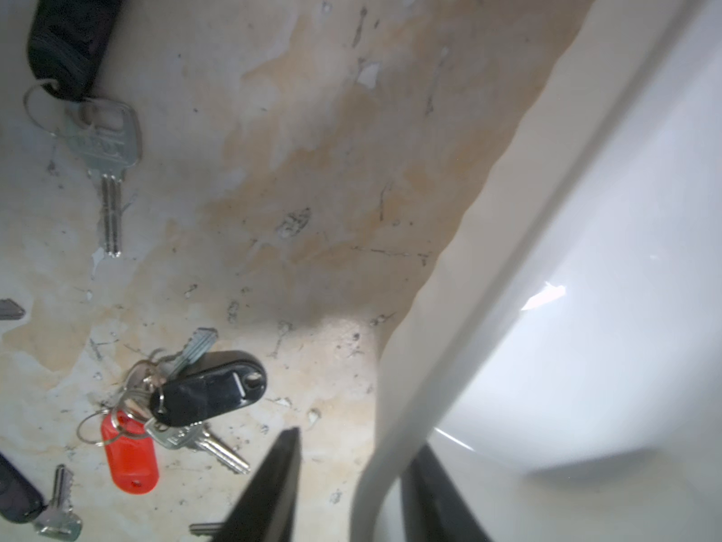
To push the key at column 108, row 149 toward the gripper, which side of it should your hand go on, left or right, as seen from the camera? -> left
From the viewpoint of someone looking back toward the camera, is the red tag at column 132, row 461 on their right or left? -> right
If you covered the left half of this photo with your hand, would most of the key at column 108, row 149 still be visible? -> no
